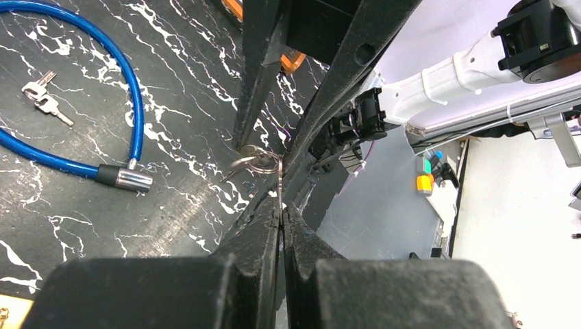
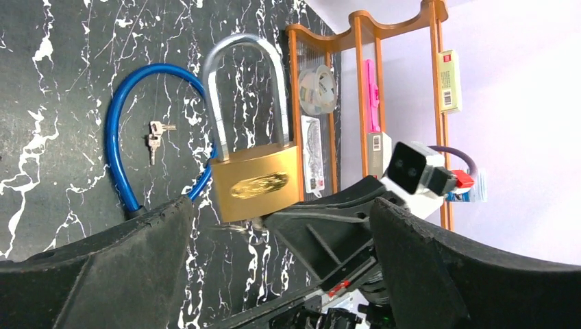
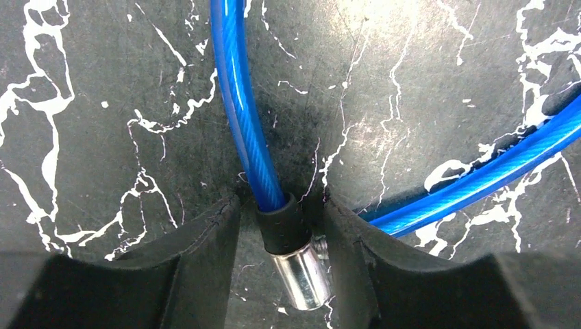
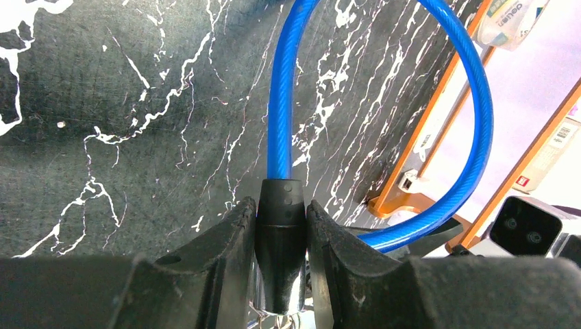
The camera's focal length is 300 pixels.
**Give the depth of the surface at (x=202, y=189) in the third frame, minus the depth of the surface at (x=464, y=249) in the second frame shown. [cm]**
6.7 cm

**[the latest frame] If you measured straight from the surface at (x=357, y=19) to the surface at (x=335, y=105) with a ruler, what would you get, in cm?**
7.6 cm

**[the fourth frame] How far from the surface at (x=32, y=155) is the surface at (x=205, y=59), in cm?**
9.3 cm

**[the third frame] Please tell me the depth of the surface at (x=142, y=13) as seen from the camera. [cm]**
11.5 cm

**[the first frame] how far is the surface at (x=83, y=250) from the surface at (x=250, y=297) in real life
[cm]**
36.3 cm

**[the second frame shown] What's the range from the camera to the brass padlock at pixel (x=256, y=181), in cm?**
19.3 cm

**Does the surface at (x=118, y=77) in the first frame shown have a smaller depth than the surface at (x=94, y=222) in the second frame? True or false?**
false

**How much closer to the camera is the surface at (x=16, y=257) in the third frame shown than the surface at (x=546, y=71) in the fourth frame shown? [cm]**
54.4 cm

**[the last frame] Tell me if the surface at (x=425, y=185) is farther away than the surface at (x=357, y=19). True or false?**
true

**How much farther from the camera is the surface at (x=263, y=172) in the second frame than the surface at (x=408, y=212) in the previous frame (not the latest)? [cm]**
4.7 cm

